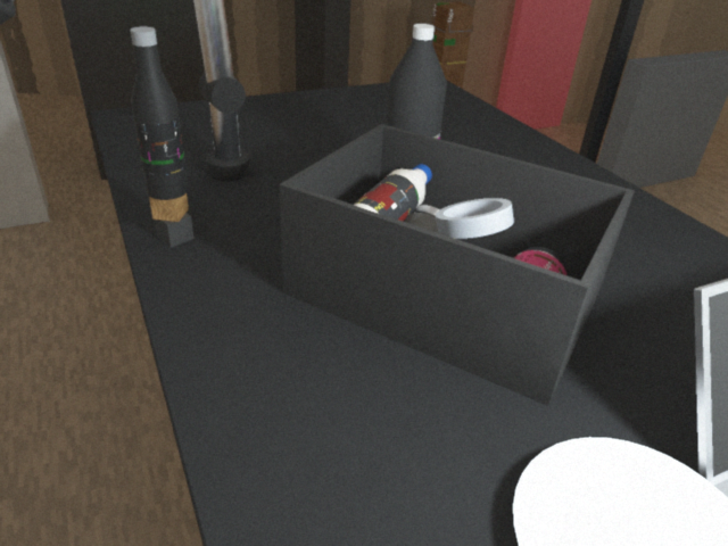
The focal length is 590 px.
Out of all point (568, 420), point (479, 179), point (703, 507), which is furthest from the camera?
point (479, 179)

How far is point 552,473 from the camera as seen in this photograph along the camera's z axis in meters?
0.582

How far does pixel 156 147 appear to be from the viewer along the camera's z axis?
816 millimetres

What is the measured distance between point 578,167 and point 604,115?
1.615 metres

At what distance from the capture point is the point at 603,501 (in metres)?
0.573

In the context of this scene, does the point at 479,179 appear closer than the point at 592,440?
No

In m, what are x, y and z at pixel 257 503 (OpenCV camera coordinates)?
(-0.101, 0.219, 0.556)

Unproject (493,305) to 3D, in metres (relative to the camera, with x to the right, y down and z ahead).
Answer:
(0.143, 0.036, 0.649)

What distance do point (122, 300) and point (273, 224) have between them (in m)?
1.065

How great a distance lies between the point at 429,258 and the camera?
66.3 cm

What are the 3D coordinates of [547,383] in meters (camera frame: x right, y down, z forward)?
(0.207, 0.125, 0.662)

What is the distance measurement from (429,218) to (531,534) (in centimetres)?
41.4

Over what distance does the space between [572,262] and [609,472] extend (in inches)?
13.43

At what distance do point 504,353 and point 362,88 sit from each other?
111.0cm

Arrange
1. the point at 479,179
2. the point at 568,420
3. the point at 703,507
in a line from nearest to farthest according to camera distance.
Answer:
the point at 703,507, the point at 568,420, the point at 479,179

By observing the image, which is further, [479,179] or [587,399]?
[479,179]

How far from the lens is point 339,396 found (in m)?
0.673

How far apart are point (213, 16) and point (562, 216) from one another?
63.2 centimetres

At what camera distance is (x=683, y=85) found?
2.449 m

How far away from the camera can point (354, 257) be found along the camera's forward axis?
0.722m

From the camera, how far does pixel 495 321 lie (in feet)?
2.157

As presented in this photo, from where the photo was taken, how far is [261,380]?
0.687 metres

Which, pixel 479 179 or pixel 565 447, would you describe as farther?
pixel 479 179
